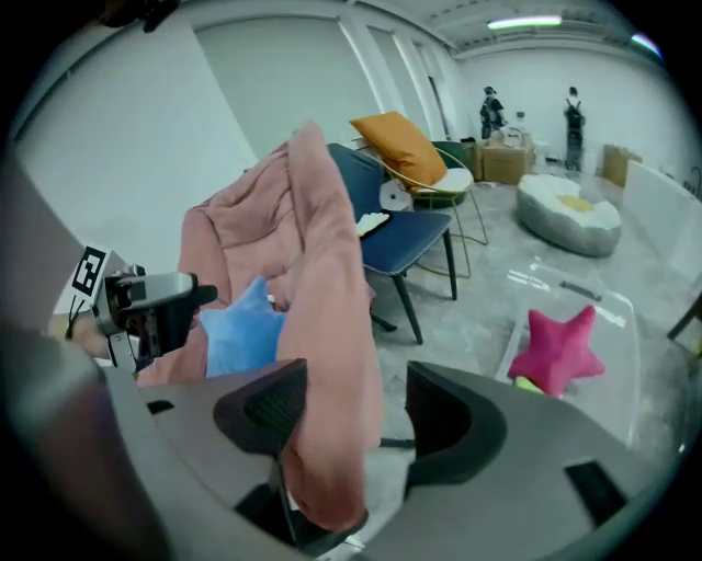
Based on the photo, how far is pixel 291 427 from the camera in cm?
6.9

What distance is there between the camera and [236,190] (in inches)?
16.45

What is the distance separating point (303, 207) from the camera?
13.79 inches

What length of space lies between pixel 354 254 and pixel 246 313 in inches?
11.62

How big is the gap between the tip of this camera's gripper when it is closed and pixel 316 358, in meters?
0.03

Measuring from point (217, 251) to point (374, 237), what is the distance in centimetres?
58.1

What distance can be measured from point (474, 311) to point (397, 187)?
88.6cm

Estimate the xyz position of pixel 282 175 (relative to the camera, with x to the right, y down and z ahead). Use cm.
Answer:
(-22.0, -31.4, 41.5)

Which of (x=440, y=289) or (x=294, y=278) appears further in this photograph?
(x=440, y=289)

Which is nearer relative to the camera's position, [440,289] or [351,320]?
[351,320]

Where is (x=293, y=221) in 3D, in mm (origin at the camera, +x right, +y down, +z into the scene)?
(-181, -172, 440)

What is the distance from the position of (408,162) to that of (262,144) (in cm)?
95.2

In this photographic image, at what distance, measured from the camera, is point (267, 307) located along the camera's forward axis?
1.262 feet

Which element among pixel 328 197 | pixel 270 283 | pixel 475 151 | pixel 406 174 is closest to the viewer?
pixel 328 197

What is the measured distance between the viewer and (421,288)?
892 millimetres

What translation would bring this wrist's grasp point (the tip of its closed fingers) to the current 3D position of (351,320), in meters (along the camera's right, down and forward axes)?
(0.002, -0.017, 0.043)

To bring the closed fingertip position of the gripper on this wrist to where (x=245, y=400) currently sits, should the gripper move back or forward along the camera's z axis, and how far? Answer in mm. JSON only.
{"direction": "back", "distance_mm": 64}

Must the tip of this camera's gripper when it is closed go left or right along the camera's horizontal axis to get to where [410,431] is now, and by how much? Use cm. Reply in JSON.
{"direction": "right", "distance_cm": 19.4}

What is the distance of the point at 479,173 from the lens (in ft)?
5.36

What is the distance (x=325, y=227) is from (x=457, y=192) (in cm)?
71.0

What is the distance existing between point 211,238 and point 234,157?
691mm

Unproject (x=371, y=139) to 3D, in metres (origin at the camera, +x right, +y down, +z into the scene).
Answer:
(0.069, -0.689, 0.652)

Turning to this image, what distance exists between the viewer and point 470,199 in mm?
1450

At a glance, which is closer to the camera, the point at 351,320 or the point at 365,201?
the point at 351,320

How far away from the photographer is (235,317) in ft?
1.04

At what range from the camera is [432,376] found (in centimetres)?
6.5

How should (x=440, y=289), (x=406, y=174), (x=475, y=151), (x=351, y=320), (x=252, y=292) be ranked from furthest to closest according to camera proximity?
(x=475, y=151) → (x=440, y=289) → (x=406, y=174) → (x=252, y=292) → (x=351, y=320)
